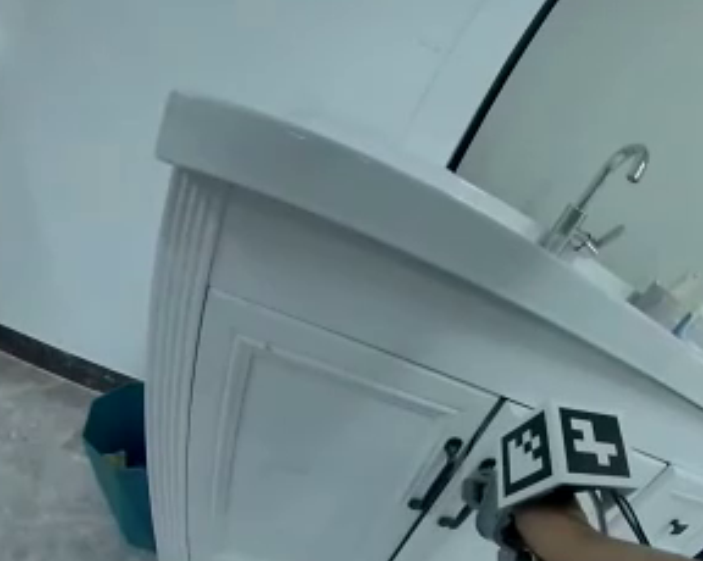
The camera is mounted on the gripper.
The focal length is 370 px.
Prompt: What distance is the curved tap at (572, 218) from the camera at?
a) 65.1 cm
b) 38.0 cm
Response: a

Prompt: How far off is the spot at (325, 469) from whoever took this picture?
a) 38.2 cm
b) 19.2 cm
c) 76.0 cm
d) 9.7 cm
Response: a

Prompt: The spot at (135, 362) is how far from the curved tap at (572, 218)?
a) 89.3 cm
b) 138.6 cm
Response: a

